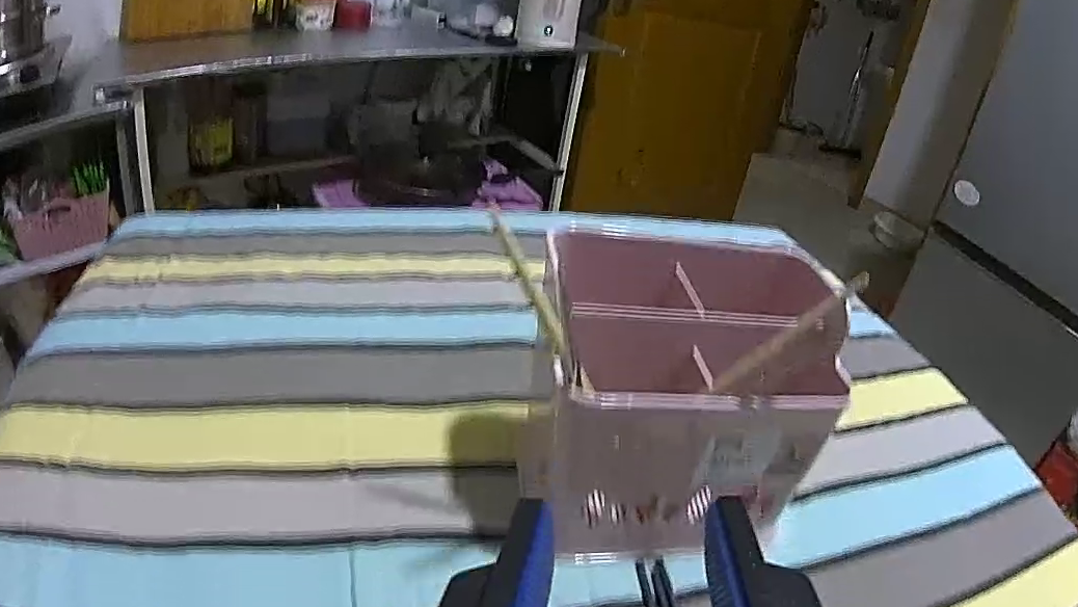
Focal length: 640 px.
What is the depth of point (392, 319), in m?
0.441
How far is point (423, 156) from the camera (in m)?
1.449
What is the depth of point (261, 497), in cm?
29.4
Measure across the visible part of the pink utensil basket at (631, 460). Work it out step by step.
Real size ≈ 16.5 cm
Edges: (672, 551), (702, 243)
Apparent size = √((702 - 672)² + (551 - 243)²) = 309 px
